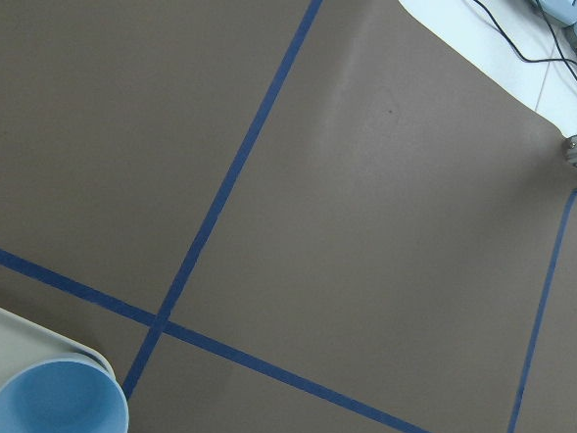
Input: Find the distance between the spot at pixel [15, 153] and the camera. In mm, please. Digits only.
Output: 335
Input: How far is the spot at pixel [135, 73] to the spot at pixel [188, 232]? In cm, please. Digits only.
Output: 13.7
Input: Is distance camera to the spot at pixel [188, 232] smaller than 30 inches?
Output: yes
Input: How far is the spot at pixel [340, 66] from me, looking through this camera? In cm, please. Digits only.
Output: 45.7
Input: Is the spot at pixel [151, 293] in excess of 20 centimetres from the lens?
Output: yes
